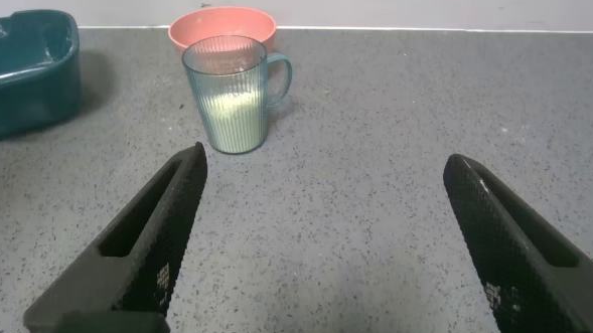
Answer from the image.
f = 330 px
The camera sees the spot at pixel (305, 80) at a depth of 503 millimetres.
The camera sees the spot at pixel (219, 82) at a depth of 315 millimetres.
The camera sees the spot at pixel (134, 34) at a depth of 613 millimetres.
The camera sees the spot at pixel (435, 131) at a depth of 420 millimetres.
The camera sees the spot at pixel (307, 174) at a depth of 365 millimetres.
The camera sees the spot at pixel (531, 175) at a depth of 365 millimetres.
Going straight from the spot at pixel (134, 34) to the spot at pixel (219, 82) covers 410 millimetres.
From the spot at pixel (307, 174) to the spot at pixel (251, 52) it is 147 millimetres.
